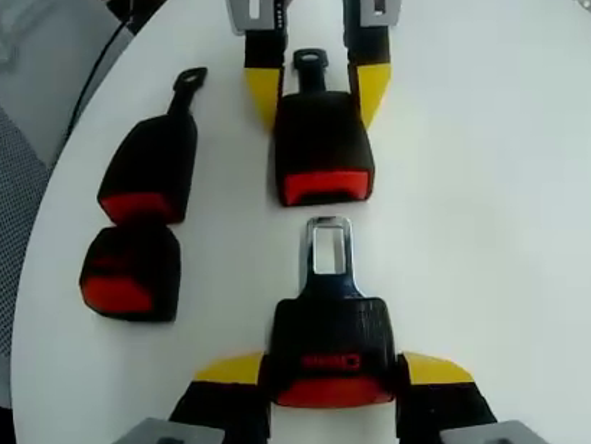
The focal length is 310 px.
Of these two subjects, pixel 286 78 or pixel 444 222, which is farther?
pixel 286 78

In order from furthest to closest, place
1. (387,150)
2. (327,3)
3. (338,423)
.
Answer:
1. (327,3)
2. (387,150)
3. (338,423)

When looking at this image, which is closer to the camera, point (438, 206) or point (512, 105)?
point (438, 206)

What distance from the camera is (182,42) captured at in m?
0.291

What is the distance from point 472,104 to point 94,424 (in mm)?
352

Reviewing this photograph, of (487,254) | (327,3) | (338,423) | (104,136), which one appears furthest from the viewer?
(327,3)

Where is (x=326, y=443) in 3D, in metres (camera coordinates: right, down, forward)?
(0.012, 0.100, 0.112)

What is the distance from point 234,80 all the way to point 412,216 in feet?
0.609

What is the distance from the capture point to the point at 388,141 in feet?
0.644

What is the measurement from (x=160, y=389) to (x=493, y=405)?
0.169 m

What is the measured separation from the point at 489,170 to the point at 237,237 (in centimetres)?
17.3

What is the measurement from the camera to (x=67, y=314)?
147mm

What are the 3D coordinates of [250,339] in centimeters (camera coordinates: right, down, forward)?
(-2.3, 5.6, 13.9)

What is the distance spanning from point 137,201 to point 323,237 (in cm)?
10.1

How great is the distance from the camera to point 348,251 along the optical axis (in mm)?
148

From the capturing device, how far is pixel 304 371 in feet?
0.344

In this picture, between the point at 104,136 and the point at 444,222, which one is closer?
the point at 444,222

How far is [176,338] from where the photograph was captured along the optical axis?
140mm

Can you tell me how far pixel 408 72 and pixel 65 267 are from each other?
0.308m

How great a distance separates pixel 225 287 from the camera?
153 mm

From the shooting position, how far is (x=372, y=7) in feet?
0.440

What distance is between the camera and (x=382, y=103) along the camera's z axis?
0.706ft

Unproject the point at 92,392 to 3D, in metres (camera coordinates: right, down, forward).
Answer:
(-0.117, 0.094, 0.124)
